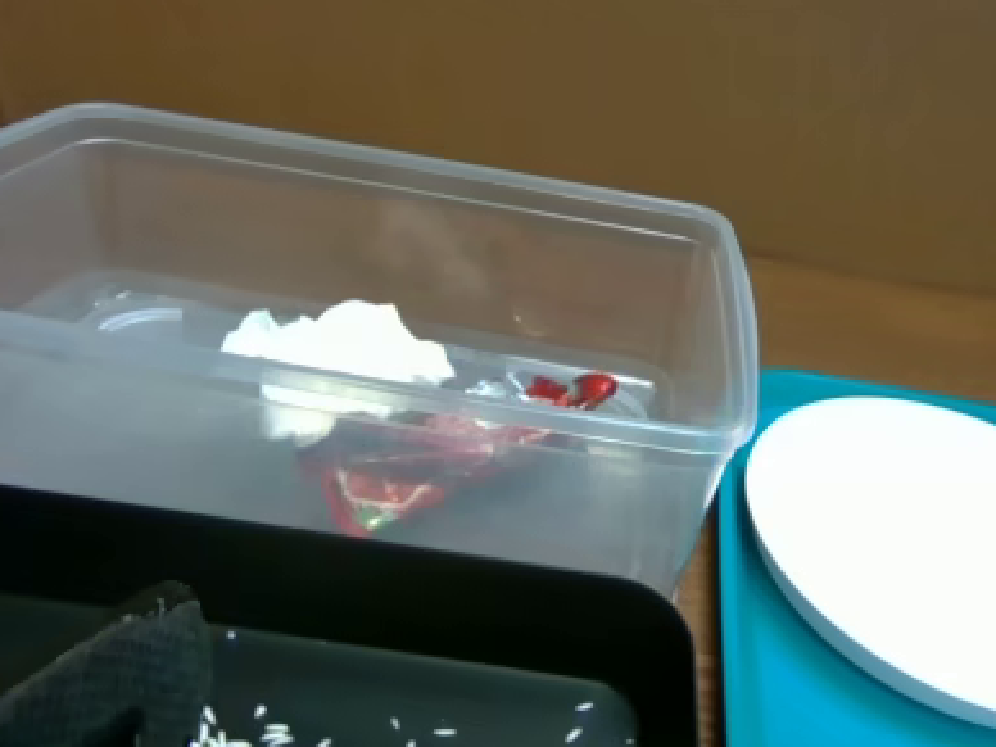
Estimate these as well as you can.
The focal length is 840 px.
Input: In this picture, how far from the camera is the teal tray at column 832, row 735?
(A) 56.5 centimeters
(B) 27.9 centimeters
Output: (B) 27.9 centimeters
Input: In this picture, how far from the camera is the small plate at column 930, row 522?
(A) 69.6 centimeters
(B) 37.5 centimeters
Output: (B) 37.5 centimeters
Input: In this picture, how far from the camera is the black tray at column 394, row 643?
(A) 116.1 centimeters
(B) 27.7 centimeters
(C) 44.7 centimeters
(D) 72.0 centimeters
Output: (B) 27.7 centimeters
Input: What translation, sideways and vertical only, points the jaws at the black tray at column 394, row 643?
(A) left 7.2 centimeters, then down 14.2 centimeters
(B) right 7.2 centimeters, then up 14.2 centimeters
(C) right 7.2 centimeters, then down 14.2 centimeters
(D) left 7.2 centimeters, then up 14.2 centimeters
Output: (A) left 7.2 centimeters, then down 14.2 centimeters
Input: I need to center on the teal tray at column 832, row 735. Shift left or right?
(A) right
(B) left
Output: (A) right
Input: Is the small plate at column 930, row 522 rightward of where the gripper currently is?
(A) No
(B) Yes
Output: (B) Yes
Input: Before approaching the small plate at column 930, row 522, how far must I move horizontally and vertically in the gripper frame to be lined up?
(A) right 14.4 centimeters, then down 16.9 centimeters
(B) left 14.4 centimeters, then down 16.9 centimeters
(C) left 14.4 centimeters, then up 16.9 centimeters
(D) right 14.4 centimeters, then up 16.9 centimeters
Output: (A) right 14.4 centimeters, then down 16.9 centimeters
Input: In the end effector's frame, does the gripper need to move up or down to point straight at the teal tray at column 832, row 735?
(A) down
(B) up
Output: (A) down
